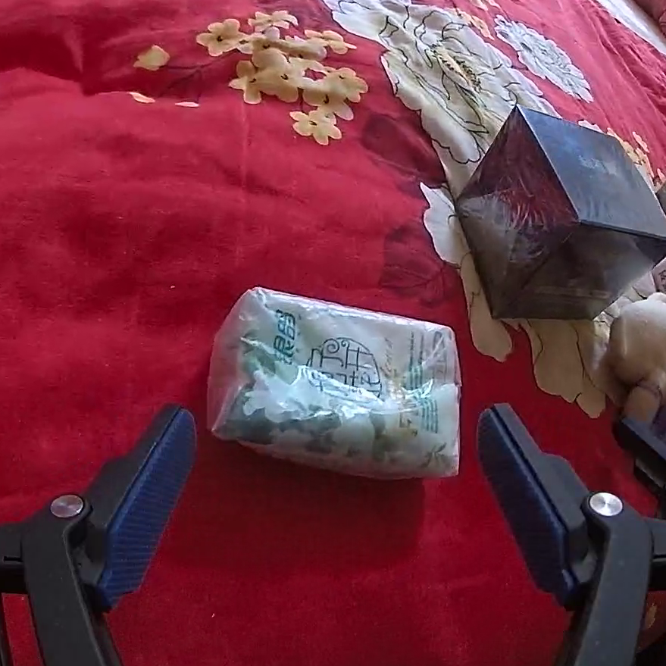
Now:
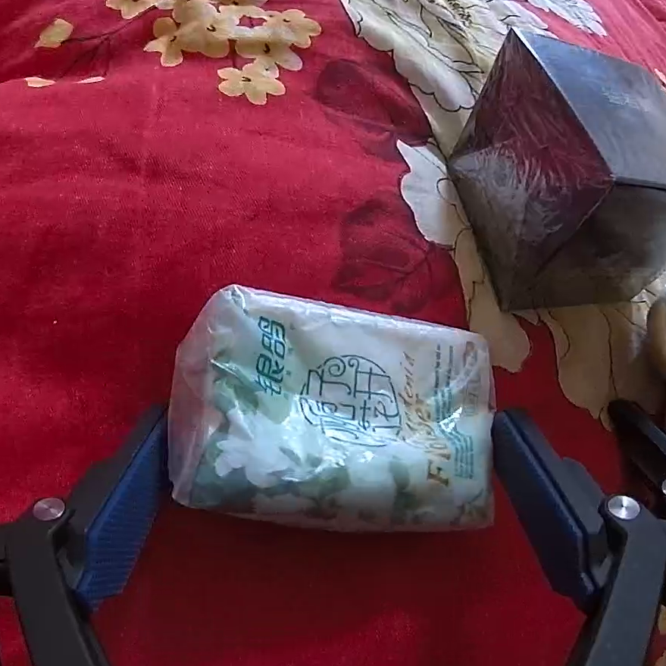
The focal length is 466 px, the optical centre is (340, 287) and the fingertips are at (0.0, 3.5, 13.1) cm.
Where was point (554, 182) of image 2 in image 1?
[537, 221]
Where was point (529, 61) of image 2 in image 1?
[526, 132]
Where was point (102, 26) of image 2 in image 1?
[194, 59]
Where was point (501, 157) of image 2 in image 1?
[499, 201]
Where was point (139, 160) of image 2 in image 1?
[239, 175]
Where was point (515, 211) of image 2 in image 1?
[507, 241]
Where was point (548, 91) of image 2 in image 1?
[538, 155]
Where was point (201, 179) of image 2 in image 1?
[286, 196]
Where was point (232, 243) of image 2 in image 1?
[309, 244]
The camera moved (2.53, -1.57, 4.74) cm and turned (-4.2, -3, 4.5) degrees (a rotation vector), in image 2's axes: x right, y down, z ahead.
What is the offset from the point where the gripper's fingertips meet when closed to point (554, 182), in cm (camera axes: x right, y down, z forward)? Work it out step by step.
Same point in image 1: (537, 221)
Lens distortion: too large to triangulate
Depth ≈ 12.3 cm
Right of the camera ≈ 6.2 cm
Down from the camera ≈ -3.1 cm
Offset = (right, down, depth) − fingertips = (6.2, -3.1, 12.3) − (0.0, 3.5, 13.1) = (6.2, -6.6, -0.8) cm
Between the fingers? no
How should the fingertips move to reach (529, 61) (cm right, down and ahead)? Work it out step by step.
Same point in image 1: (526, 132)
Lens distortion: too large to triangulate
Depth ≈ 12.6 cm
Right of the camera ≈ 6.0 cm
Down from the camera ≈ -7.1 cm
Offset = (right, down, depth) − fingertips = (6.0, -7.1, 12.6) − (0.0, 3.5, 13.1) = (6.0, -10.6, -0.5) cm
Between the fingers? no
